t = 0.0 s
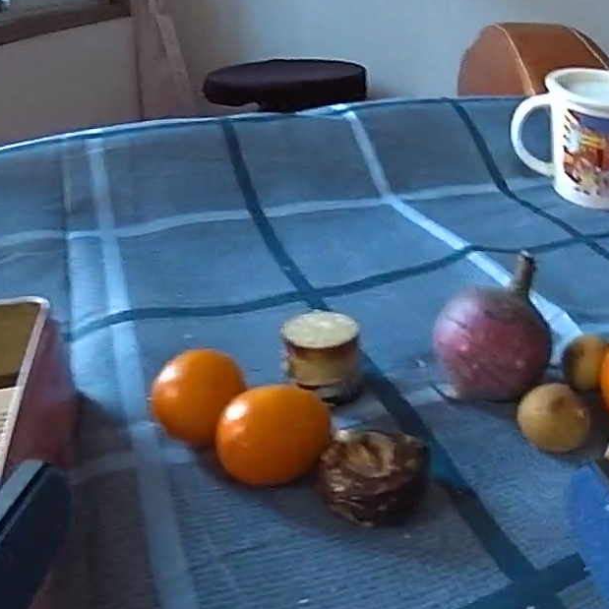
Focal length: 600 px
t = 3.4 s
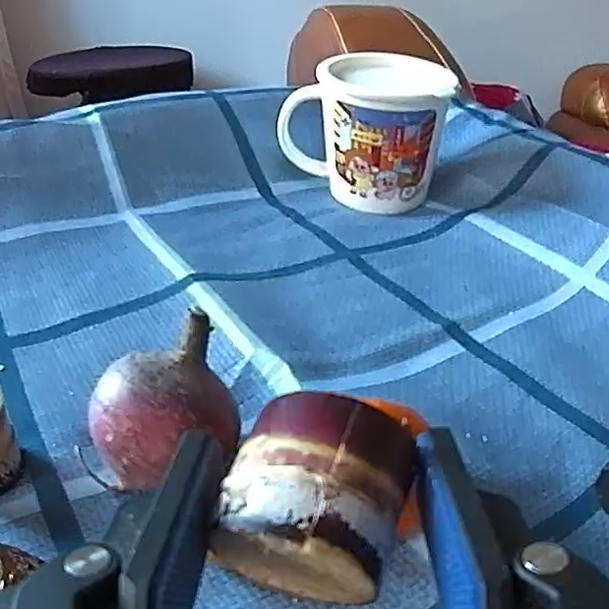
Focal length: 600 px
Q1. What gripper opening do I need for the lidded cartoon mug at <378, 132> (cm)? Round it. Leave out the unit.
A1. 11

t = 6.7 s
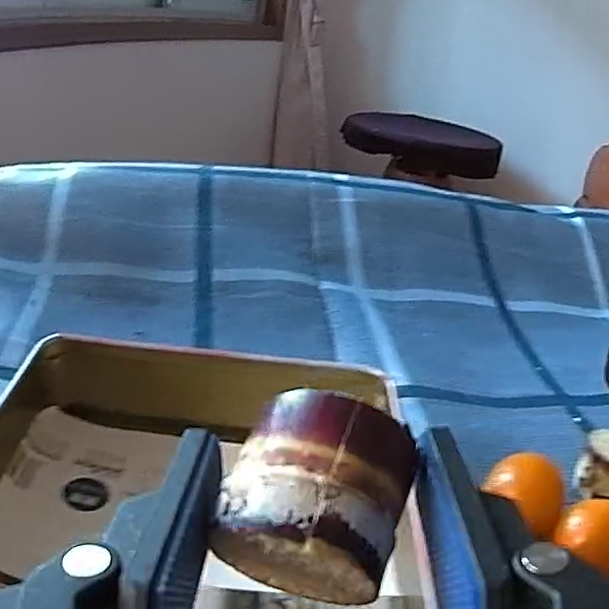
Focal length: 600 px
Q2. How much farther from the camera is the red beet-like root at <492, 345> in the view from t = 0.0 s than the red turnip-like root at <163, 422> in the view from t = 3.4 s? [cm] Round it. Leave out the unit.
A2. 5

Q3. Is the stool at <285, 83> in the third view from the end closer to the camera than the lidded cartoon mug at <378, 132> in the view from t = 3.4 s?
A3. No

